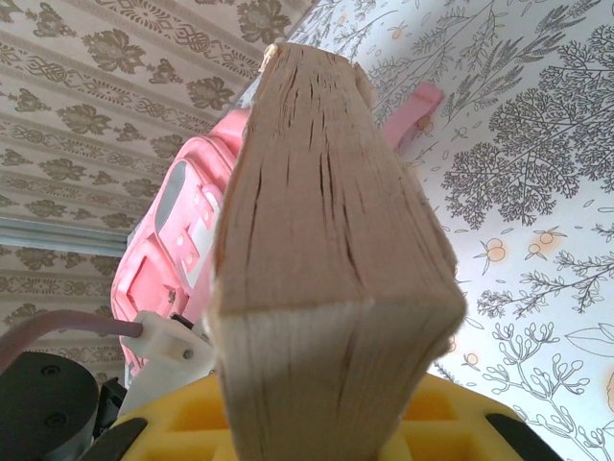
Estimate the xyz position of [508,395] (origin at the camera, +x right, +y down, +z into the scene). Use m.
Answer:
(0.120, 0.099, 0.224)

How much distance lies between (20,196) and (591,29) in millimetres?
859

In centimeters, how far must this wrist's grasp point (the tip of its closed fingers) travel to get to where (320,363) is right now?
5.2

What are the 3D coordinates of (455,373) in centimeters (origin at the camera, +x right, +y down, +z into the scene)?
(9.8, 9.6, 25.0)

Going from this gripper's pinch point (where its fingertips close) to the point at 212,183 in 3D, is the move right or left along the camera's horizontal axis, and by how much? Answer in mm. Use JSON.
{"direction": "left", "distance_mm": 107}

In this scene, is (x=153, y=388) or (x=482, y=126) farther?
(x=482, y=126)

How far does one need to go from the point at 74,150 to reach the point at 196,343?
563 mm

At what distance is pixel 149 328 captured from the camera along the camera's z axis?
204mm

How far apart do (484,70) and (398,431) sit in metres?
0.280

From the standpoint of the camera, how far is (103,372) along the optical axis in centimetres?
76.4

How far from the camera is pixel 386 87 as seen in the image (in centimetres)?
33.6

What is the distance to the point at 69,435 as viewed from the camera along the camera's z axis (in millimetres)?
128

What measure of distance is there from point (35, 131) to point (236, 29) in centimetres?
35.6

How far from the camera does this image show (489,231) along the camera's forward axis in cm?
24.8

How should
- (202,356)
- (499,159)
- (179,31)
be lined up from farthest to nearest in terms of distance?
(179,31), (499,159), (202,356)

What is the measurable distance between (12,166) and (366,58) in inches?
24.48

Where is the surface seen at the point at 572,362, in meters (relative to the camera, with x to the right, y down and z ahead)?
(0.144, 0.072, 0.203)

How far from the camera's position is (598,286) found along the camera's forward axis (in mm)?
200

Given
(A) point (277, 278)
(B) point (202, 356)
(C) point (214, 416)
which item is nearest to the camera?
(A) point (277, 278)

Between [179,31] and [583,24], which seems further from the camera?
[179,31]

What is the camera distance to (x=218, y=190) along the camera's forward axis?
396 mm

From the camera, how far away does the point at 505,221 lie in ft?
0.792

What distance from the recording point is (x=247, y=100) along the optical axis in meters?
0.557

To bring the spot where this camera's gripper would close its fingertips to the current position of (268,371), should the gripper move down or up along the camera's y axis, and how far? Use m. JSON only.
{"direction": "up", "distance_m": 0.019}

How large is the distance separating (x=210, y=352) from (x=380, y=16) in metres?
0.333

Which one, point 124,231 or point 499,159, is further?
point 124,231

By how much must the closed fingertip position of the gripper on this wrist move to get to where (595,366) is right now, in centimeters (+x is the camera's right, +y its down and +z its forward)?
(14.9, 3.6, 10.2)
